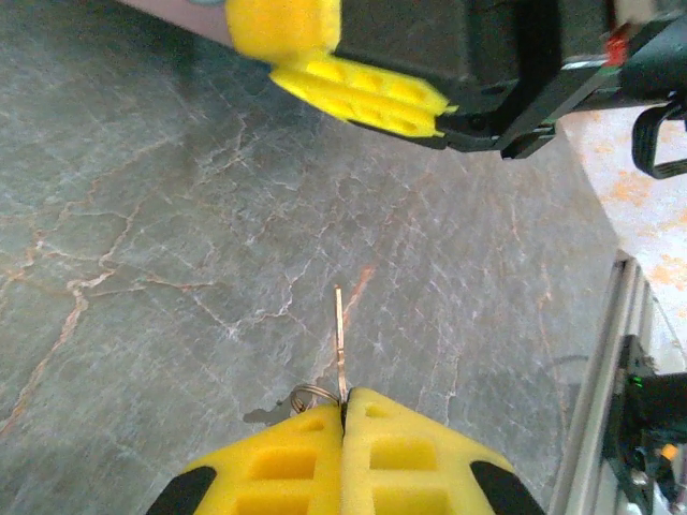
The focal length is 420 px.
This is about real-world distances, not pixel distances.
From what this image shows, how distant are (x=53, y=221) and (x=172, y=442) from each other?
78mm

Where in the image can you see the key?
(341, 342)

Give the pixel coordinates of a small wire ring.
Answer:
(309, 396)

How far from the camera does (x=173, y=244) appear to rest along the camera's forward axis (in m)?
0.154

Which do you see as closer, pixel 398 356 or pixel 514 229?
pixel 398 356

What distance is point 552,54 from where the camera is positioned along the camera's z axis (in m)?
0.092

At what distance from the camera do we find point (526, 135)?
0.151 m

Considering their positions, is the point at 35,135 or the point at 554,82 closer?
the point at 554,82

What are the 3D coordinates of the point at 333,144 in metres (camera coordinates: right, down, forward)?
(-0.003, -0.064, 0.235)

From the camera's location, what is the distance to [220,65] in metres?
0.197

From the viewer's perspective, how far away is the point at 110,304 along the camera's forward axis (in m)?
0.133

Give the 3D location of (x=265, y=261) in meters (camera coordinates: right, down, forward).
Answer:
(-0.031, 0.001, 0.179)

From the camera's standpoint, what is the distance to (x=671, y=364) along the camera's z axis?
57.5cm

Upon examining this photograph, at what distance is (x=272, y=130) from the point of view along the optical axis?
20.7cm

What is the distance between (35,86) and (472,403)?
252 mm

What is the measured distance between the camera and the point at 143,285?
14.2cm

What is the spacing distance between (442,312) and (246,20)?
0.191 meters

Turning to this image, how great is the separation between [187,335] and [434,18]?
0.403 ft

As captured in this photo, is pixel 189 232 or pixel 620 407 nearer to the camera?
pixel 189 232
